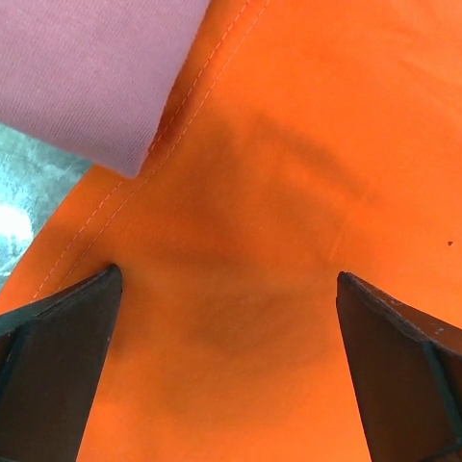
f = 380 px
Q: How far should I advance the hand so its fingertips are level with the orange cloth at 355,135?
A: 5.5 centimetres
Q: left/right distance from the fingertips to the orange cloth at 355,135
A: right by 5.4 centimetres
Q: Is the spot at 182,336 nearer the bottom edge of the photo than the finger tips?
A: yes
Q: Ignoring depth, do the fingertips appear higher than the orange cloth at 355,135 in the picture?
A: no
